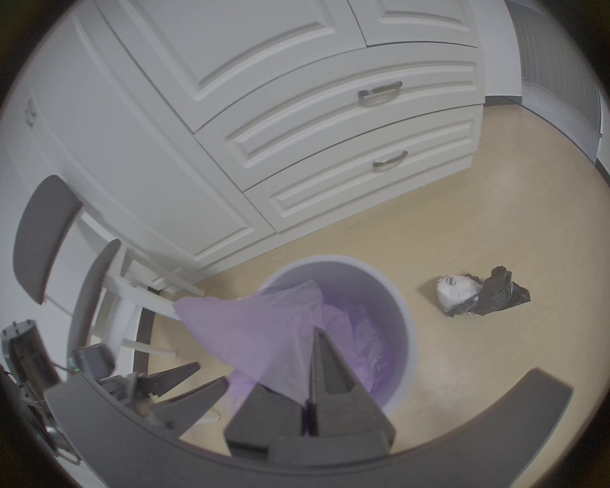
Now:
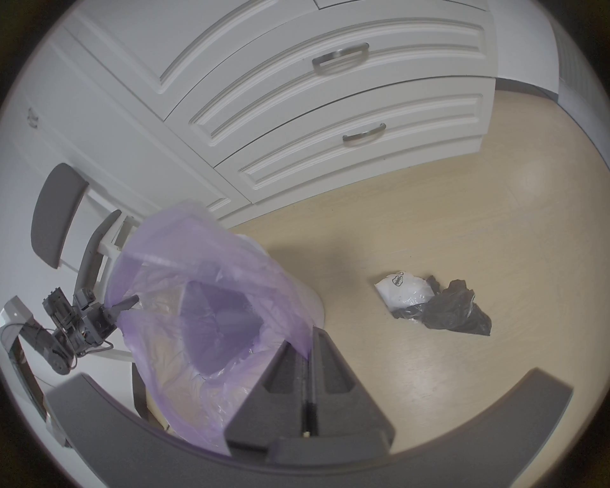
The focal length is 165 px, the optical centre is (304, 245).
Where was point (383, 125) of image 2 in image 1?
[405, 152]
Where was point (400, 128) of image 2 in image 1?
[416, 154]
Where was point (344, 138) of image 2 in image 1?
[374, 164]
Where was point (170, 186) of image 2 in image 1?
[184, 213]
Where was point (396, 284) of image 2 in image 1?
[451, 284]
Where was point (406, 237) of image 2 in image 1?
[437, 246]
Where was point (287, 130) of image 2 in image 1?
[326, 155]
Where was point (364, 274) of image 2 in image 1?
[412, 285]
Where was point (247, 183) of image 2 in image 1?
[275, 210]
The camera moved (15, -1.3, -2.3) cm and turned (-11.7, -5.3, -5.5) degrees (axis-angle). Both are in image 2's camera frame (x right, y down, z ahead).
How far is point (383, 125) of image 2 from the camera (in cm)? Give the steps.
In image 1: (405, 152)
Lens distortion: too large to triangulate
Estimated depth: about 31.2 cm
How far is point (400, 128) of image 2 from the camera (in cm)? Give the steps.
In image 1: (416, 154)
Lens distortion: too large to triangulate
Estimated depth: about 31.9 cm
